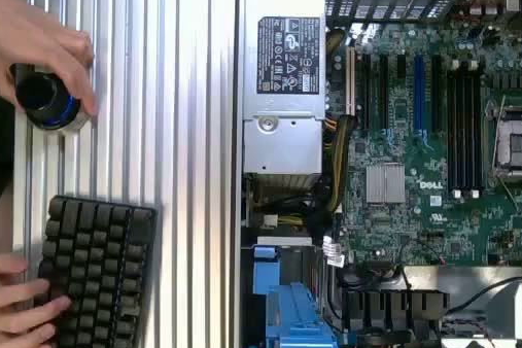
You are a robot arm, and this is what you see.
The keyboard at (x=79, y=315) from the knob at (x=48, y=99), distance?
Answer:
9.4 inches
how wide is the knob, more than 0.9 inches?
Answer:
yep
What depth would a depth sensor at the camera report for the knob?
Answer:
17.1 inches
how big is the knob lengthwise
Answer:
3.7 inches
